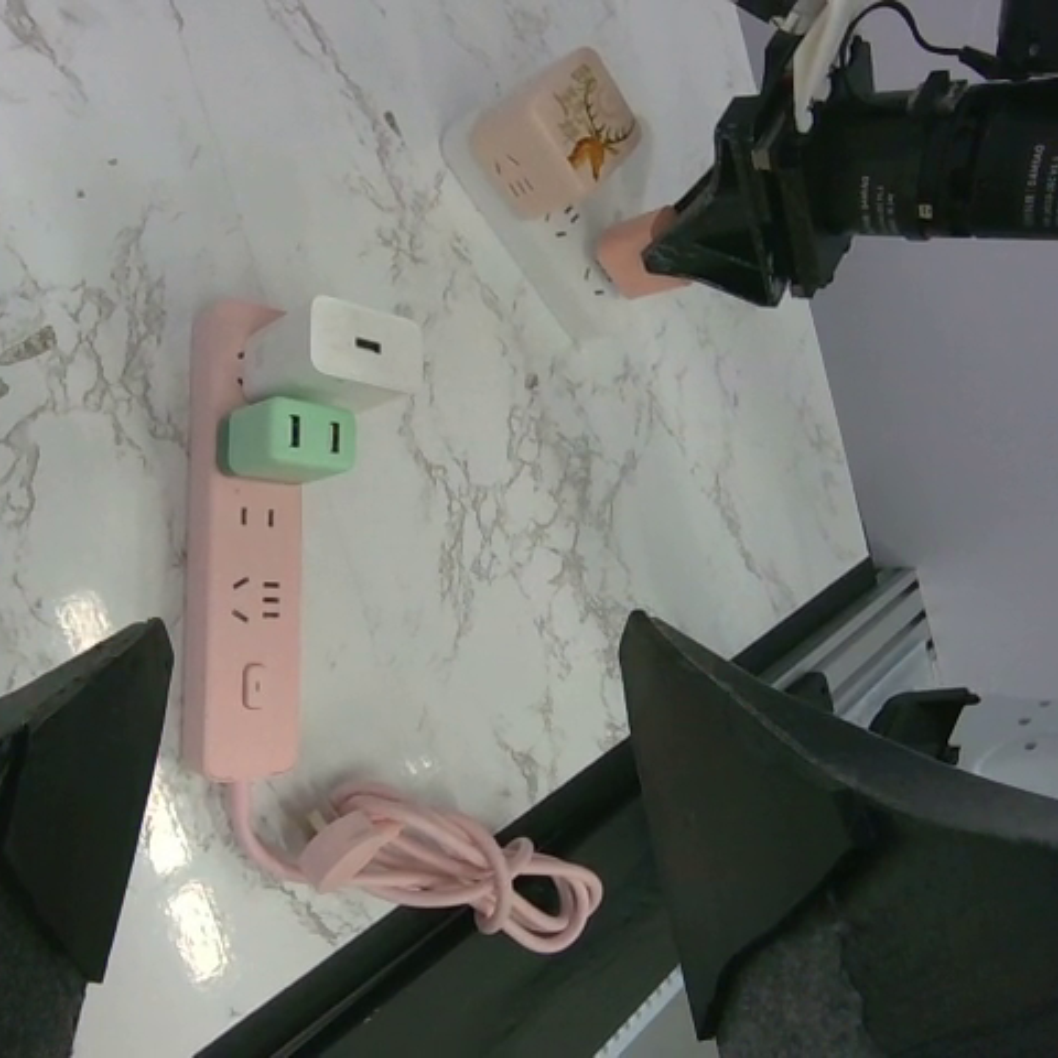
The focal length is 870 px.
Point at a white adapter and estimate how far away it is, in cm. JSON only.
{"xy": [342, 353], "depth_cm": 33.3}
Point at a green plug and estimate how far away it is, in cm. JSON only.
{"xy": [281, 439], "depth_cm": 32.5}
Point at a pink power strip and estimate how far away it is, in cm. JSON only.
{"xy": [245, 523], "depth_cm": 36.3}
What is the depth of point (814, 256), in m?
0.374
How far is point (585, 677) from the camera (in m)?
0.520
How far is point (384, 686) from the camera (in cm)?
43.2
